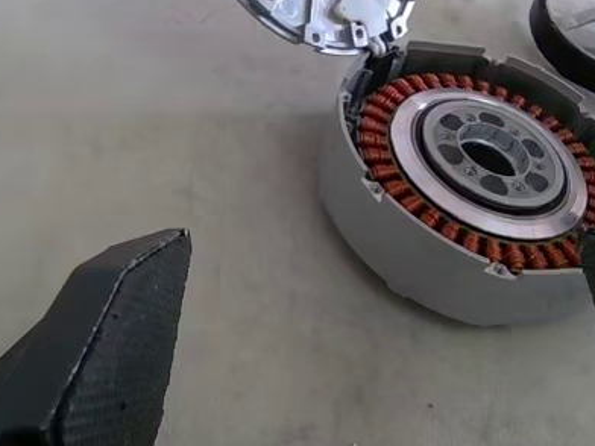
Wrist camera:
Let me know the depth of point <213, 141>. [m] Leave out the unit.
0.152

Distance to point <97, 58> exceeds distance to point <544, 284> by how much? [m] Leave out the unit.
0.044

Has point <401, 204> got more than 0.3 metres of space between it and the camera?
No.

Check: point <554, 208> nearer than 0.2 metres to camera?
Yes.

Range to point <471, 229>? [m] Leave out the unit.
0.130

